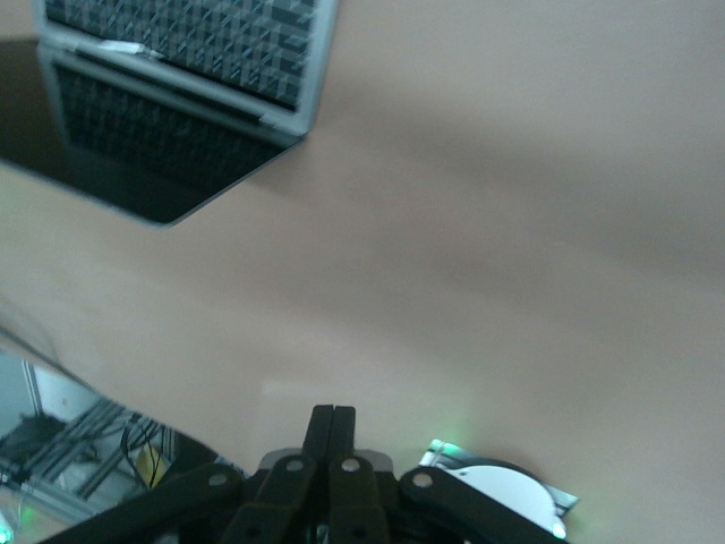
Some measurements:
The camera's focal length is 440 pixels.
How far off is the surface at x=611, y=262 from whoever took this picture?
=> 0.396 m.
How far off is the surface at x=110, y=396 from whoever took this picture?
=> 0.738 m.
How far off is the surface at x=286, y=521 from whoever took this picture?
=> 0.088 m.
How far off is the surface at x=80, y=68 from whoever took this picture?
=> 0.420 m.
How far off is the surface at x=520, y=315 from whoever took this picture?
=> 0.448 m.
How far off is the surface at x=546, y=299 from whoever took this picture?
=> 0.432 m.
